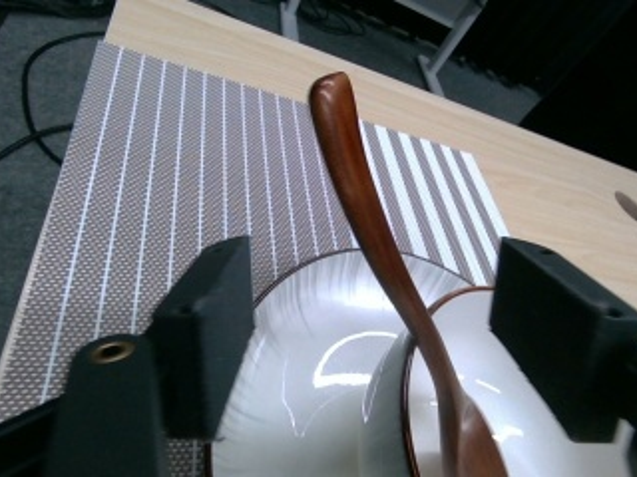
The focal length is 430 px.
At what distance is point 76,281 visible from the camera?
0.18 metres

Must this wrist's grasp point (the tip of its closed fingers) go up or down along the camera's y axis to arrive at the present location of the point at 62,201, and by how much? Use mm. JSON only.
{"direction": "up", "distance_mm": 24}

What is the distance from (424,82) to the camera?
6.795ft

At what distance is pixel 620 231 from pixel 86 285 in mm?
482

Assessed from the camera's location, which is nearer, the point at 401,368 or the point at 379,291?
the point at 401,368

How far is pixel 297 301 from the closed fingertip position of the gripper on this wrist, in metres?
0.08

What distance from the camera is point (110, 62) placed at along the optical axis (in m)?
0.27

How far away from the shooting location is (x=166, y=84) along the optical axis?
274 mm

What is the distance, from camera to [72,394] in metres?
0.05

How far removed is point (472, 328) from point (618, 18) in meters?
1.59

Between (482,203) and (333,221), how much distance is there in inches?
6.05

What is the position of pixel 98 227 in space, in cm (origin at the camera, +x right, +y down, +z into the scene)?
(-10.0, -0.5, 20.0)

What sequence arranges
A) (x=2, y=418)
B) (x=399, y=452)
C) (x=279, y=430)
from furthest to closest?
(x=279, y=430)
(x=2, y=418)
(x=399, y=452)

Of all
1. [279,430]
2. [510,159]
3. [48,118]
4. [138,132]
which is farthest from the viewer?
[48,118]

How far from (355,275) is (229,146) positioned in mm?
117

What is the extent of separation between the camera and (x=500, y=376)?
190 mm

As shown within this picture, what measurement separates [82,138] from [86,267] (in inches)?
3.03

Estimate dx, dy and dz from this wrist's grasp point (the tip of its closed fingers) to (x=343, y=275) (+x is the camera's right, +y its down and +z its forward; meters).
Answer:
(-0.002, 0.010, 0.094)

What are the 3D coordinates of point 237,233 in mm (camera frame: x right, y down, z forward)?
(-42, -3, 230)

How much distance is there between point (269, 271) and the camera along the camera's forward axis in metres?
0.22

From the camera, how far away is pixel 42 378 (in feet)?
0.52

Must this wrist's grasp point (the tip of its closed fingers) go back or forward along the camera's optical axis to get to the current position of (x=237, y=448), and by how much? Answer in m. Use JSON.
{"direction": "forward", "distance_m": 0.047}

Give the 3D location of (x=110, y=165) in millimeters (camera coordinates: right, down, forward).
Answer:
(-105, -37, 222)

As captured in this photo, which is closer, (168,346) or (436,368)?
(168,346)

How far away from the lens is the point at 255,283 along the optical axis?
21.6 centimetres

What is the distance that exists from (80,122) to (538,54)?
9.261 feet

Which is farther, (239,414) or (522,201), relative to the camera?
(522,201)
